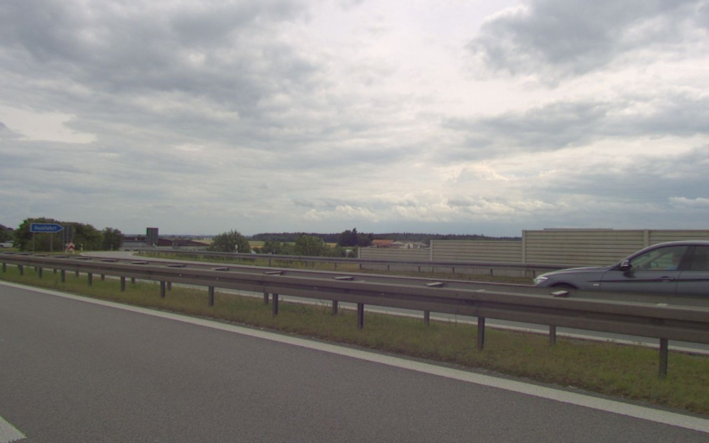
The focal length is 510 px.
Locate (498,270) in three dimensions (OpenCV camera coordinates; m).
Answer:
(6.43, 2.13, 22.84)

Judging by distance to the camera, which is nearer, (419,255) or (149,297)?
(149,297)

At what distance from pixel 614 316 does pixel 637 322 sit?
210mm

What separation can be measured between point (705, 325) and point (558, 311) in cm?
131

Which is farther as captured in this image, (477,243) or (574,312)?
(477,243)

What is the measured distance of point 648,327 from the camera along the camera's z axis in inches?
189

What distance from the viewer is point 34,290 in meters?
14.3

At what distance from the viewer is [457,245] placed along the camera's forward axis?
2570 cm

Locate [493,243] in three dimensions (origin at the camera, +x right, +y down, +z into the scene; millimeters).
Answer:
(6620, 1031, 24415)

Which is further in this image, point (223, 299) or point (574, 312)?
point (223, 299)

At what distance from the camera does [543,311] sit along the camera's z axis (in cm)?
557

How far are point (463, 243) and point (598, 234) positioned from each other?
6385mm

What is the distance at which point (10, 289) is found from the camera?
14906 millimetres

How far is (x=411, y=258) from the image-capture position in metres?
27.6

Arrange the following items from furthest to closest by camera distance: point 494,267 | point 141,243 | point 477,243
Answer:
point 141,243, point 477,243, point 494,267

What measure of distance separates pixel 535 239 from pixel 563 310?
18682 millimetres

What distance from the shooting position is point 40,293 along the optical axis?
1360 cm

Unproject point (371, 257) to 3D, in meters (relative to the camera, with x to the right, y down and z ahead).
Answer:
(1.00, 1.98, 29.30)

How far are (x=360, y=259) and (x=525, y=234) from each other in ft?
32.8

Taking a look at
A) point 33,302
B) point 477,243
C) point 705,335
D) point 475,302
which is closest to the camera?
point 705,335

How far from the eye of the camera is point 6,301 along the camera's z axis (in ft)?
38.9

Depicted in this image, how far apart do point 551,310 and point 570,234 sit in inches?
712

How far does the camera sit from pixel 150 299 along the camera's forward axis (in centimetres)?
1193
